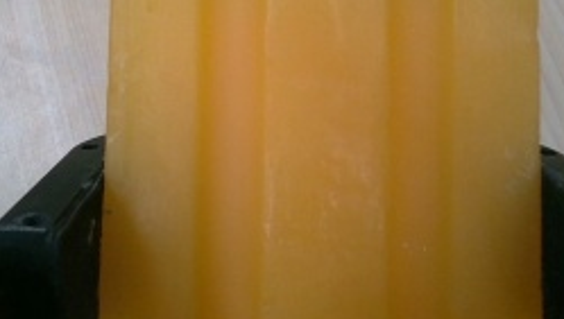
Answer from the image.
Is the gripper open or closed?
The gripper is open, with its fingers wide apart on either side of the object.
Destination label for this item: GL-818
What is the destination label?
The destination label is GL-818.
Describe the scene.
A yellow-orange object with lengthwise grooves fills most of the view. Black gripper fingers are visible at the left and right edges, and a pale surface shows behind them.
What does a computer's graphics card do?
It processes and renders images to be shown on a display.
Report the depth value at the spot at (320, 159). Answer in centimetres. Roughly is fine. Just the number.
7
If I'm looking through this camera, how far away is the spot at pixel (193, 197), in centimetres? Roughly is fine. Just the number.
7
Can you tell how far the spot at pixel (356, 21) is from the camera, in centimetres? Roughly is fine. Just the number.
7
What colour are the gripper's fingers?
Black.
